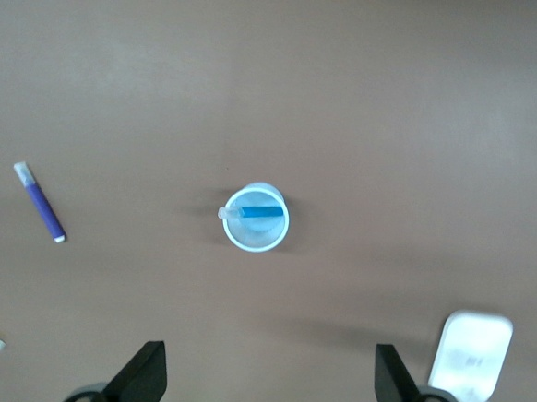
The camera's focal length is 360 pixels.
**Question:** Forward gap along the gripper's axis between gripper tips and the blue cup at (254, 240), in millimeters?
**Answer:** 373 millimeters

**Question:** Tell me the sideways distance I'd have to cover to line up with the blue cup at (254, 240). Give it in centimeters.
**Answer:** left 5.0 centimeters

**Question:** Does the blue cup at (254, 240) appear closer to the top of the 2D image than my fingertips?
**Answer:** yes

